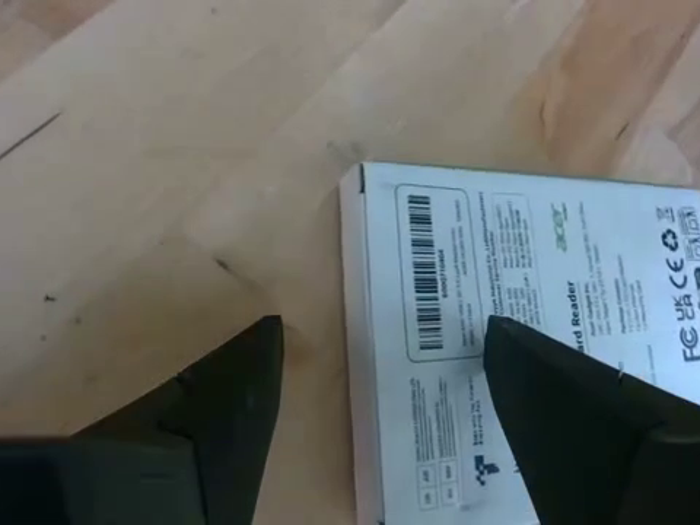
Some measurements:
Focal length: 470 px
(1) Can you tell how far the spot at [595, 263] is from the camera?
Solution: 12.1cm
(2) How far would I have to move to get from the spot at [44, 120] to the spot at [143, 279] in a straight line?
Solution: 3.8cm
(3) Please determine how far apart the spot at [48, 26] and the spot at [476, 285] are.
Solution: 10.8cm
(4) i need the depth for the spot at [648, 29]
Solution: 17.6cm
(5) does the spot at [476, 285] sit further than 22cm away from the lens
Answer yes or no.
Solution: No
(6) What is the distance between the camera and the spot at [44, 120]?
Solution: 9.6cm
(7) Compute the depth of the spot at [143, 279] in camera coordinates.
Solution: 9.9cm
